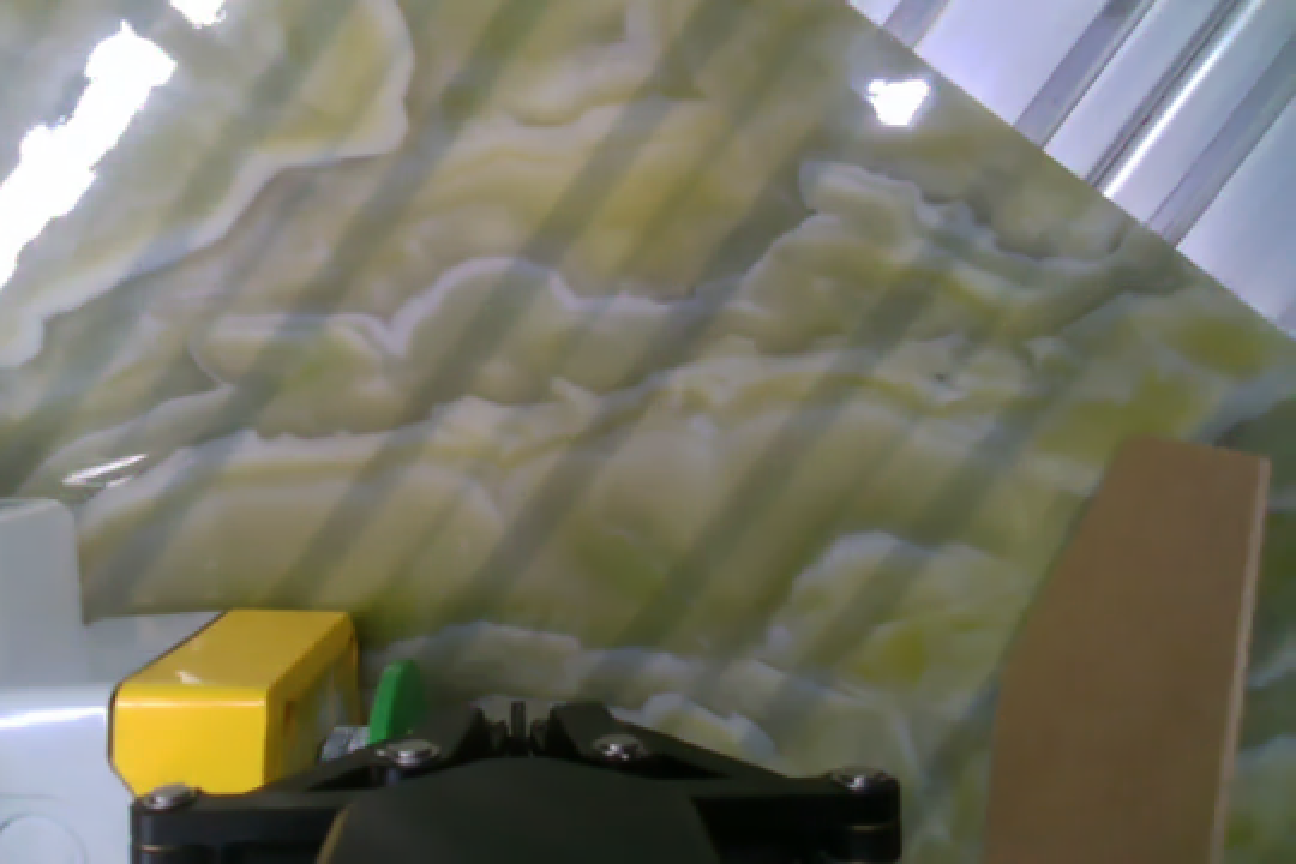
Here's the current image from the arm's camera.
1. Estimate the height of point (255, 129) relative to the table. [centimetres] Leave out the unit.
0.0
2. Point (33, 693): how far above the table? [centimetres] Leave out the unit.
7.0
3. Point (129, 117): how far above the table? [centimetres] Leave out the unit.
0.0
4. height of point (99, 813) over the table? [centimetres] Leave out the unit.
7.3
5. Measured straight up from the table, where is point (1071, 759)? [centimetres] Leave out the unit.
4.1
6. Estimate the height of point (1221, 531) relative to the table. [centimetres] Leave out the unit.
5.2
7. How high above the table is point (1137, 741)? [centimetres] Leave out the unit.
5.8
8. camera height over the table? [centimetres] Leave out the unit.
27.7
